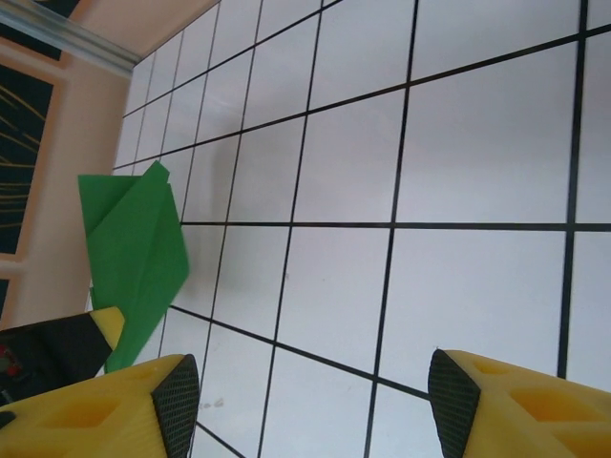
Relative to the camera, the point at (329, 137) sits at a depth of 31 cm.
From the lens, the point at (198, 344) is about 39 cm away.
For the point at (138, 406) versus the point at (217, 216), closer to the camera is the point at (138, 406).
